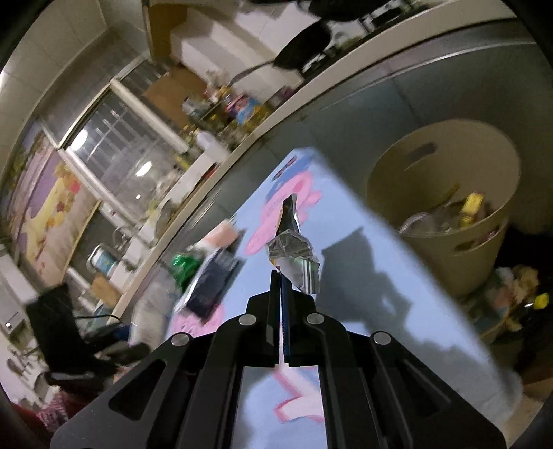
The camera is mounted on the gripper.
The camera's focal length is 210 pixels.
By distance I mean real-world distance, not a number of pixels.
A straight line from the spot at 125,339 to the spot at 213,105 would be 138.9cm long.
Relative to the camera, the spot at 427,243 sits at a depth of 15.4cm.
Taking depth into account, the spot at 427,243 and the spot at 443,330 are 8.8cm apart.
The distance between the lens and the spot at 125,339 is 17.9cm.
Looking at the spot at 314,385 and the spot at 213,105, what sits nearer the lens is the spot at 314,385.
